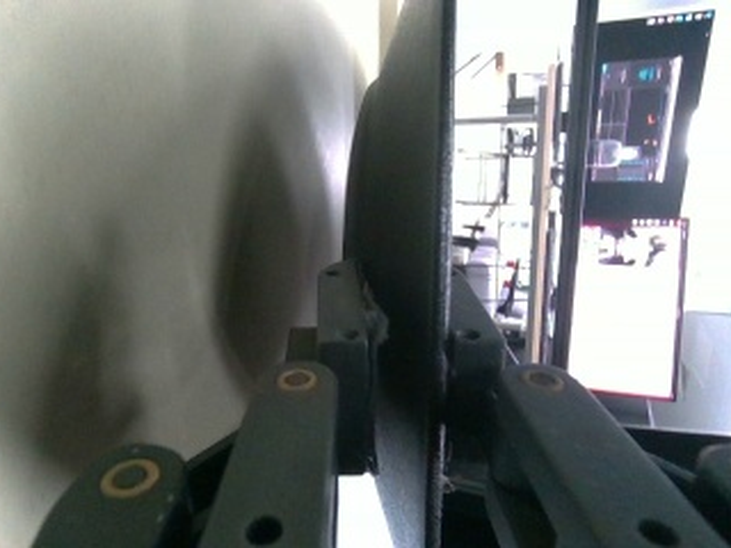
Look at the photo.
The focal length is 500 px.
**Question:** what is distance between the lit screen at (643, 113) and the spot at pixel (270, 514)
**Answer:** Around 248.7 cm, point to point.

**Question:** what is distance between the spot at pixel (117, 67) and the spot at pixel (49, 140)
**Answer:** Around 2.2 cm, point to point.

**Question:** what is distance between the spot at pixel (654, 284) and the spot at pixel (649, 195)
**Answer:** Around 40.3 cm, point to point.

